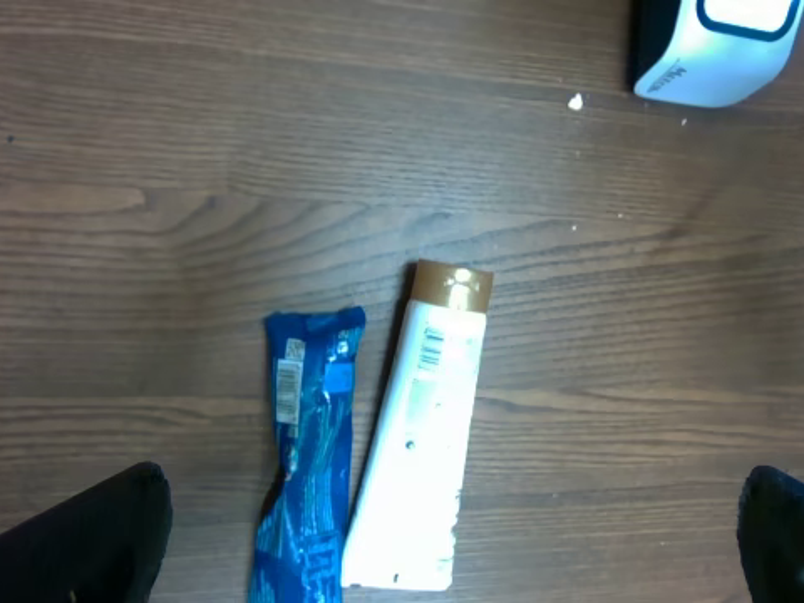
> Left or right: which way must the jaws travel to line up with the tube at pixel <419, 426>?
left
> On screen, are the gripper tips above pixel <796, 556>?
yes
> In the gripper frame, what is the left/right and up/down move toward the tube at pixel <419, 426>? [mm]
17 mm left, then 138 mm down
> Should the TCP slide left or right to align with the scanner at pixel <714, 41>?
right
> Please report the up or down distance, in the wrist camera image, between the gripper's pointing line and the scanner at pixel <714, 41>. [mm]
71 mm up
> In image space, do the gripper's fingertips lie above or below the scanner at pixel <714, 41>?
below
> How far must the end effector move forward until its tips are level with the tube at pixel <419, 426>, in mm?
190 mm
